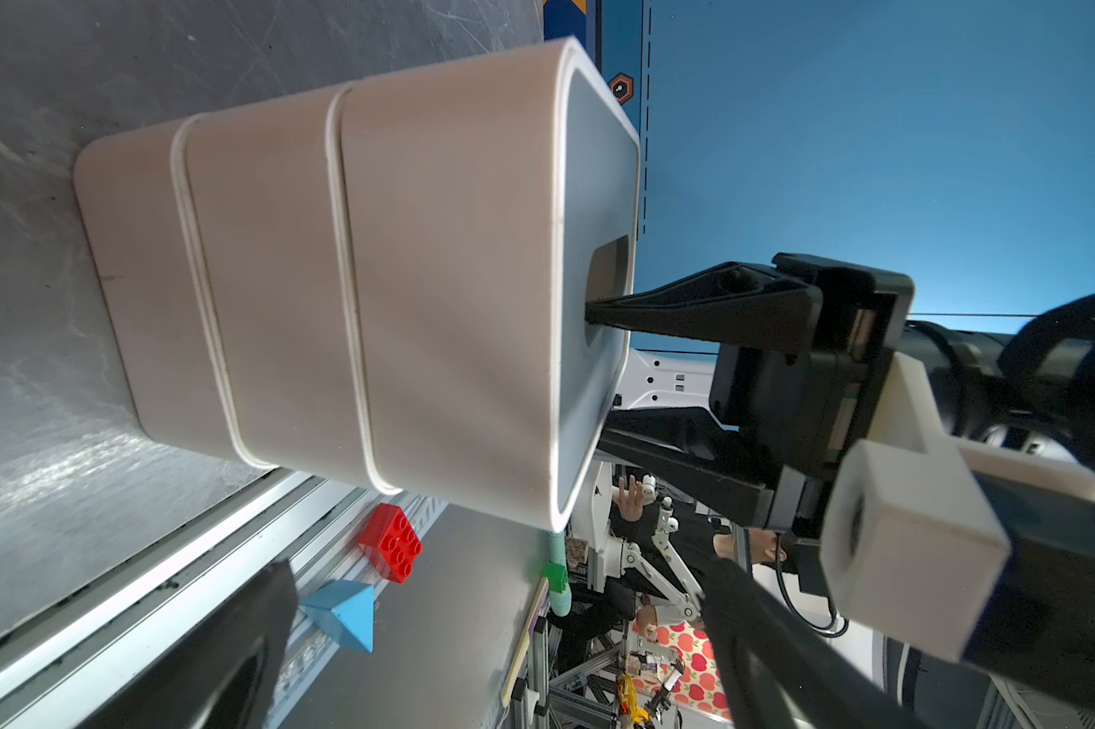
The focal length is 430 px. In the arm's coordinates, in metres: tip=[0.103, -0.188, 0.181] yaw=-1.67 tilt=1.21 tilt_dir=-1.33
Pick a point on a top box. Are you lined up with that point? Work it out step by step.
Top box: pixel (454, 286)
Spot straight below the gripper: (71, 462)
Gap right in the picture ≈ 0.018 m
Gap up in the picture ≈ 0.061 m
Picture right, in the arm's axes = (cos(yaw), sin(yaw)) = (cos(-1.67), sin(-1.67)) = (-0.099, -0.995)
Picture up, in the arm's axes = (-sin(yaw), cos(yaw)) = (0.995, -0.099)
Move = gap right × picture right + gap up × picture up = 0.018 × (-0.099, -0.995) + 0.061 × (0.995, -0.099) = (0.059, -0.024) m
Goal = tip + move = (0.103, -0.188) + (0.059, -0.024) = (0.162, -0.212) m
Length of the move = √(0.059² + (-0.024)²) = 0.064 m
Lined up (within 0.02 m)? 0.064 ≥ 0.02, so no
